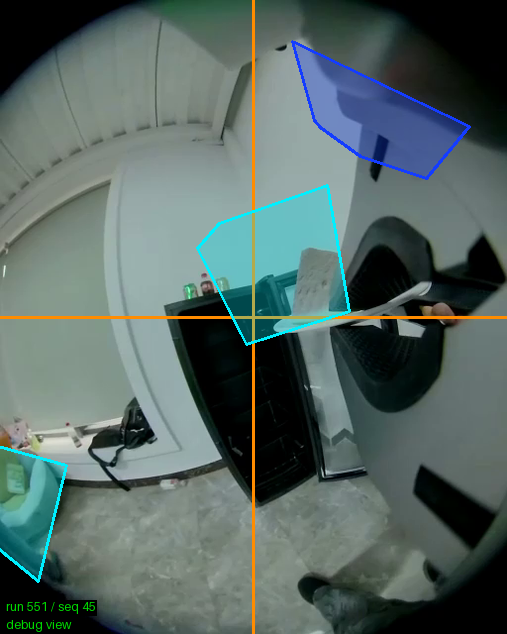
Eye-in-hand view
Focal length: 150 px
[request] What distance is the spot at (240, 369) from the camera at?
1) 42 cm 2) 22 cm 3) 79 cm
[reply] 3
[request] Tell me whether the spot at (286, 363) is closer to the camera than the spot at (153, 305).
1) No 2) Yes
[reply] 2
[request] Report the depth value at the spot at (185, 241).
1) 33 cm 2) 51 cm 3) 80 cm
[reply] 3
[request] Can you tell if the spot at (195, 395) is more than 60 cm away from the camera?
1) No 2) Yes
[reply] 1
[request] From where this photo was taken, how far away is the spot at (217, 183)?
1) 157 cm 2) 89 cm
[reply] 2
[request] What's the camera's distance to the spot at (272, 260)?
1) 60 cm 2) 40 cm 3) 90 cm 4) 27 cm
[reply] 3
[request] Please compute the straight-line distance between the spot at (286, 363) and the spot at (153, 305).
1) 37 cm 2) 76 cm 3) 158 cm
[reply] 2
